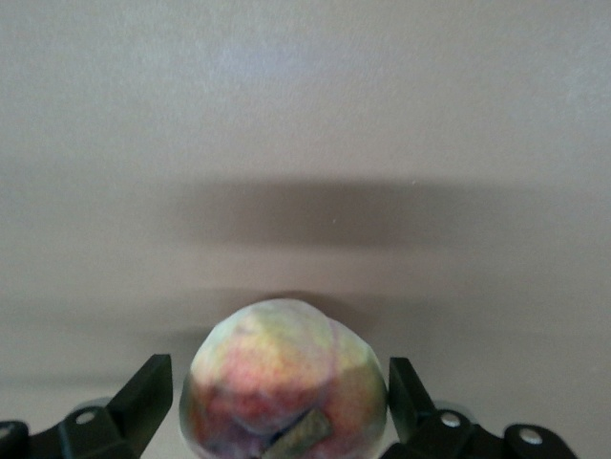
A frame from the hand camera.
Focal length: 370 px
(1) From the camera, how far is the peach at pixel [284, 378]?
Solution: 4.8 inches
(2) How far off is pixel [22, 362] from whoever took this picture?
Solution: 7.1 inches
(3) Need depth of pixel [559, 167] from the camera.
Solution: 6.4 inches
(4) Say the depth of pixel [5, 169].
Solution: 6.2 inches
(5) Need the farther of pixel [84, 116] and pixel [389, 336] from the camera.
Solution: pixel [389, 336]
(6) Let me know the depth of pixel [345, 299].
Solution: 7.0 inches
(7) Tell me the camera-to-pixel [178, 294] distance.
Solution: 6.8 inches
